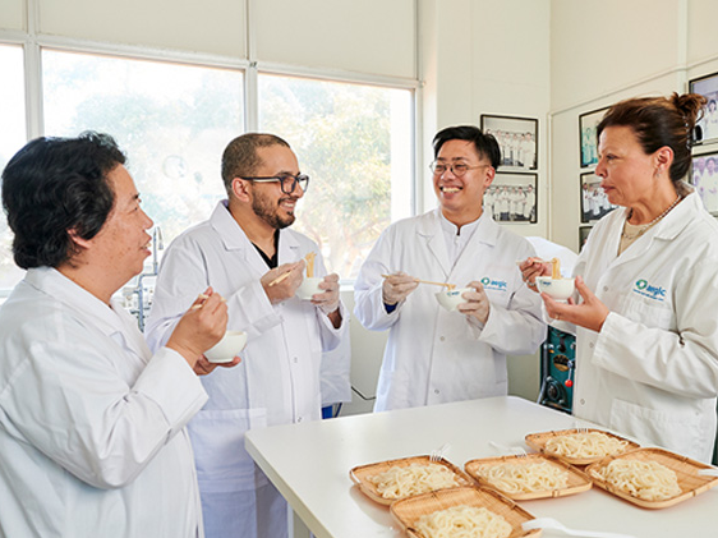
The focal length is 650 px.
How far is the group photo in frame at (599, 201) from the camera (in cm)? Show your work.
Edges: (591, 172), (591, 223)
Physical size ≈ 35.0 cm
Apparent size = 223 - 172 = 51 px
Distance = focal length * physical size / apparent size = 650 * 35.0 / 51 = 446.1 cm
